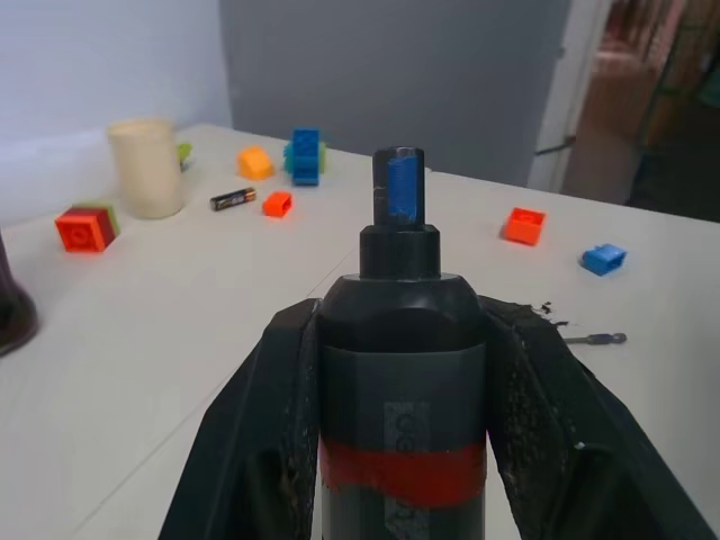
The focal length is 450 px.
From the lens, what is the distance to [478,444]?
0.280 ft

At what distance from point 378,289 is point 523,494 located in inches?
1.65

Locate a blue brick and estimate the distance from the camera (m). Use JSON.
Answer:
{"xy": [603, 258], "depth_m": 0.367}

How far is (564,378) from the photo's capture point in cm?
6.6

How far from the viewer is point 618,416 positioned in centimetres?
6.3

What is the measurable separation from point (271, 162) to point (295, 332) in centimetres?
48.9

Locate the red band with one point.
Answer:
[403, 471]

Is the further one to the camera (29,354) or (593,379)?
(29,354)

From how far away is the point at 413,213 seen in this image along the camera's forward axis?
82 mm

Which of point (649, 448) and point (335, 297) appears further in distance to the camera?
point (335, 297)

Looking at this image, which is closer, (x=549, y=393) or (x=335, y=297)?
(x=549, y=393)

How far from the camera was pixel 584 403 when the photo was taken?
63 mm

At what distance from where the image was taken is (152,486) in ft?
0.68

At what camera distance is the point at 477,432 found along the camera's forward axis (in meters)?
0.09

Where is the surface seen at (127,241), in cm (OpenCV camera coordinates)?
(-21.5, -2.8, 40.9)

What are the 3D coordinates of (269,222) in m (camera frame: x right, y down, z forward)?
(-0.089, -0.049, 0.440)

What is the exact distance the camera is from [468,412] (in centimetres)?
8.2

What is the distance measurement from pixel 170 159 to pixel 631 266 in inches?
17.50

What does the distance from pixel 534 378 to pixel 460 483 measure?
3.0cm
